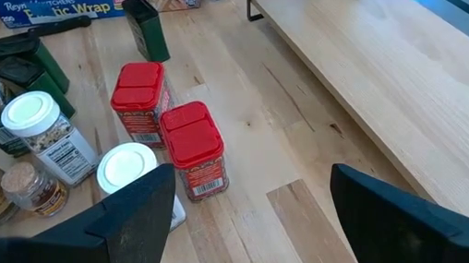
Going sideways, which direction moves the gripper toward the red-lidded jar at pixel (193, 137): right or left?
left
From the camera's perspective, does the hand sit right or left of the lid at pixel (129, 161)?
right
